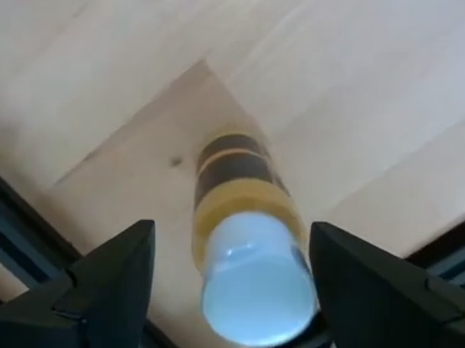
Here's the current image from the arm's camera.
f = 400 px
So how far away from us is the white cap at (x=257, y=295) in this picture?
9.5 centimetres
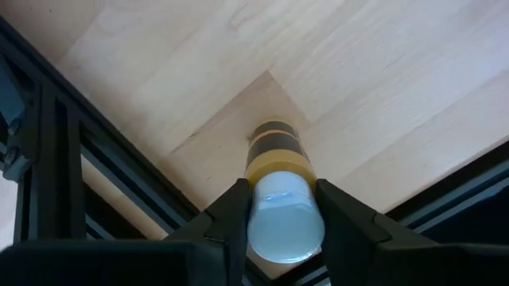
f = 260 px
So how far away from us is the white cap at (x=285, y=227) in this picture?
8.5 centimetres
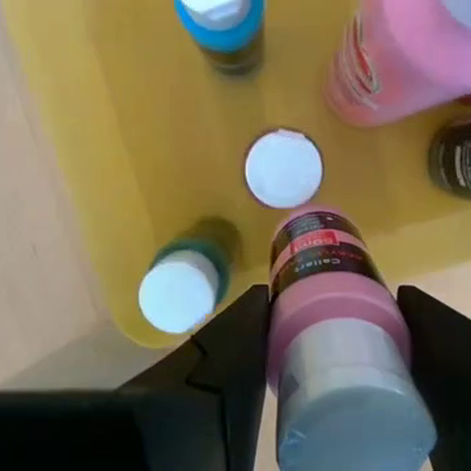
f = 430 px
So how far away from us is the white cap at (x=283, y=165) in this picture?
14.7 centimetres
